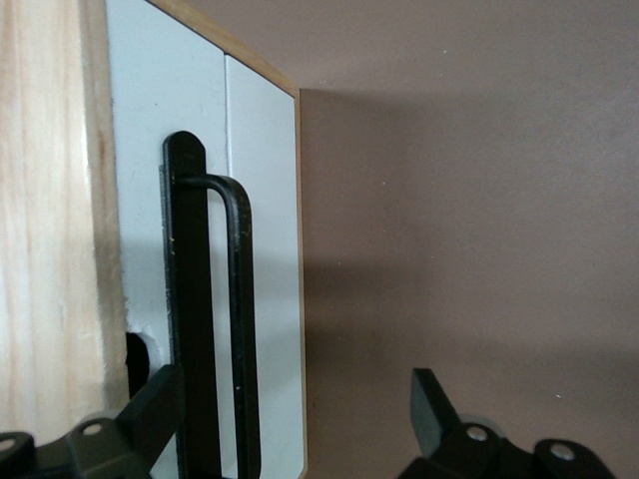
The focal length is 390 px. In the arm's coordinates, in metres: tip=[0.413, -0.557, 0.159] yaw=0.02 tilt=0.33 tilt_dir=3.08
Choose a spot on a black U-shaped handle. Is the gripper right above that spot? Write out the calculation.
Black U-shaped handle: pixel (187, 182)
Going straight down, the gripper lands at: (375, 305)
Error right in the picture ≈ -0.053 m
Error up in the picture ≈ 0.090 m
Picture right, in the arm's axes = (cos(yaw), sin(yaw)) = (cos(0.02), sin(0.02)) = (1.000, 0.020)
Picture up, in the arm's axes = (-sin(yaw), cos(yaw)) = (-0.020, 1.000)
Move = error right · picture right + error up · picture up = -0.053 · (1.000, 0.020) + 0.090 · (-0.020, 1.000) = (-0.055, 0.089) m
Target = tip + move = (0.413, -0.557) + (-0.055, 0.089) = (0.358, -0.468) m
Distance to move = √((-0.055)² + 0.089²) = 0.105 m
Lined up (within 0.02 m)? 0.105 ≥ 0.02, so no
